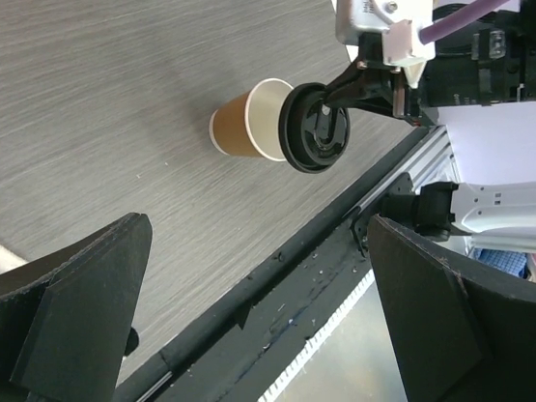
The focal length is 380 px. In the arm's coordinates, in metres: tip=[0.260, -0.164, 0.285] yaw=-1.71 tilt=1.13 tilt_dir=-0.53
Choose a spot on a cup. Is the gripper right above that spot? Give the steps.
Cup: pixel (244, 126)
Going straight down, the gripper lands at: (78, 215)
Gap right in the image ≈ 0.130 m
Gap up in the image ≈ 0.090 m
Image right, in the arm's axes = (cos(yaw), sin(yaw)) = (cos(-1.71), sin(-1.71)) = (-0.139, -0.990)
Image up, in the arm's axes = (-sin(yaw), cos(yaw)) = (0.990, -0.139)
Move = gap right · image right + gap up · image up = 0.130 · (-0.139, -0.990) + 0.090 · (0.990, -0.139) = (0.071, -0.141) m
Target = tip + move = (0.260, -0.164) + (0.071, -0.141) = (0.331, -0.305) m
Length of the move = √(0.071² + (-0.141)²) = 0.158 m
Lined up (within 0.02 m)? 0.158 ≥ 0.02, so no
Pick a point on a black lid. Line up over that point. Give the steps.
Black lid: pixel (314, 130)
Going straight down, the gripper lands at: (78, 215)
Gap right in the image ≈ 0.166 m
Gap up in the image ≈ 0.080 m
Image right, in the arm's axes = (cos(yaw), sin(yaw)) = (cos(-1.71), sin(-1.71)) = (-0.139, -0.990)
Image up, in the arm's axes = (-sin(yaw), cos(yaw)) = (0.990, -0.139)
Move = gap right · image right + gap up · image up = 0.166 · (-0.139, -0.990) + 0.080 · (0.990, -0.139) = (0.056, -0.175) m
Target = tip + move = (0.260, -0.164) + (0.056, -0.175) = (0.316, -0.339) m
Length of the move = √(0.056² + (-0.175)²) = 0.184 m
Lined up before moving (within 0.02 m)? 0.184 ≥ 0.02, so no
